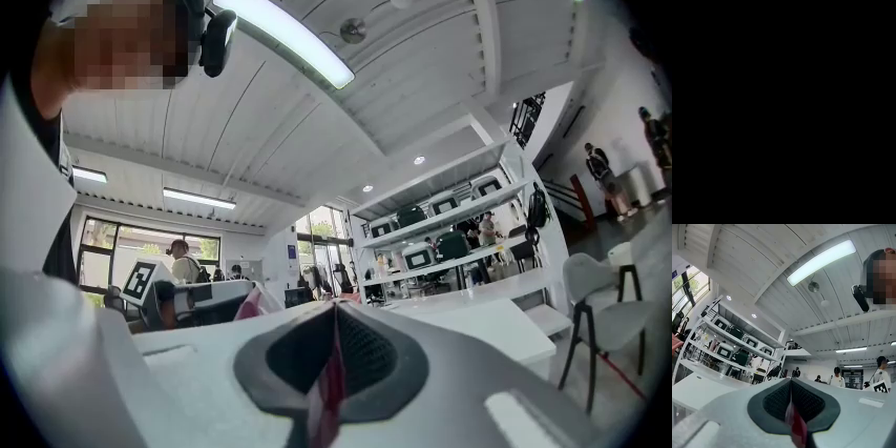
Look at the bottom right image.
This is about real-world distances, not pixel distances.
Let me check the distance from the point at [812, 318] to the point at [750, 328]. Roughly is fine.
1.8m
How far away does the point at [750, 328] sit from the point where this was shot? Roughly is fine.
1.8m
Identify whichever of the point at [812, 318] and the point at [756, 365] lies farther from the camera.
The point at [756, 365]
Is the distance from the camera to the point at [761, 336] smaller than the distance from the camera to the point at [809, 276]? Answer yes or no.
No
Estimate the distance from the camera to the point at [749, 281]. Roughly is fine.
1.8m
